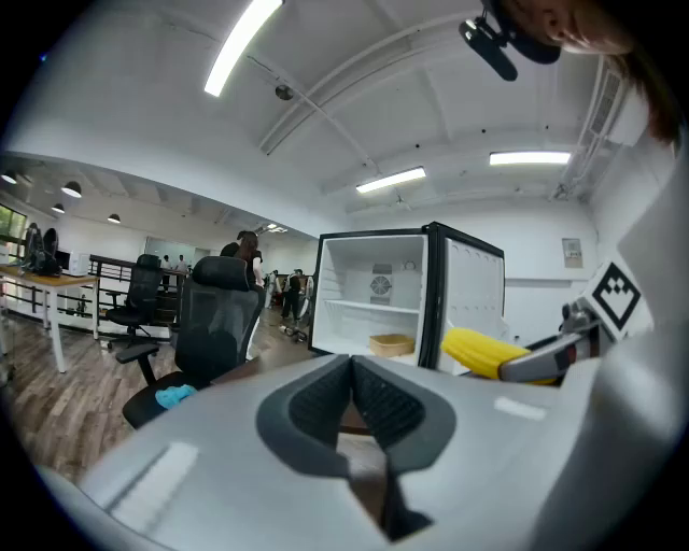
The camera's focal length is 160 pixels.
how far point x=214, y=149 from point x=474, y=164
(Unit: metres)
=> 4.30
camera to point x=368, y=170 distance pls
(Unit: metres)
=> 2.97
Depth estimate for point x=377, y=133, please. (Unit: metres)
=> 2.02
Judging from the image, how far is point x=276, y=240 from point x=300, y=338, in metres?
=> 5.18
whats closer to the camera point x=300, y=338 or point x=480, y=158
=> point x=300, y=338
